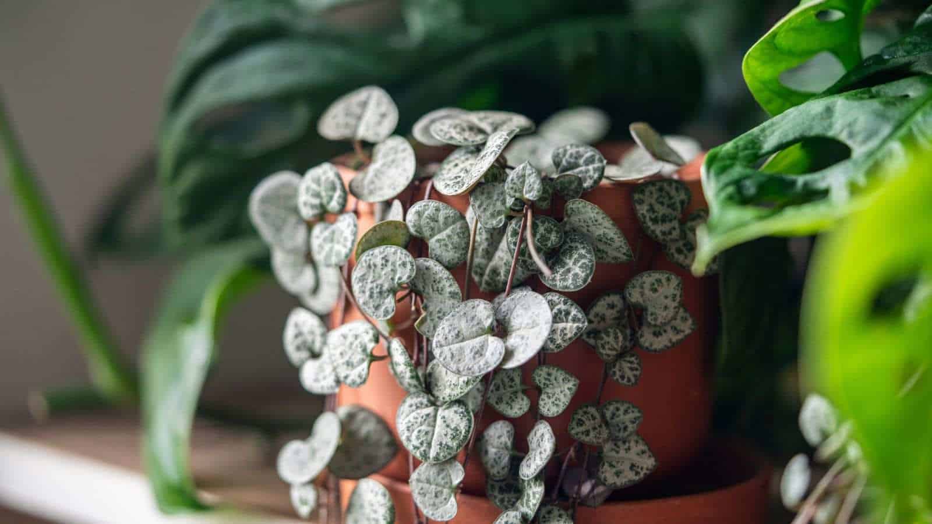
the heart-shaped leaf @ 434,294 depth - 27 centimeters
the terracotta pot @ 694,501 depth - 28 centimeters
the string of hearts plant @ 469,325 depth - 26 centimeters
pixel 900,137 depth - 23 centimeters
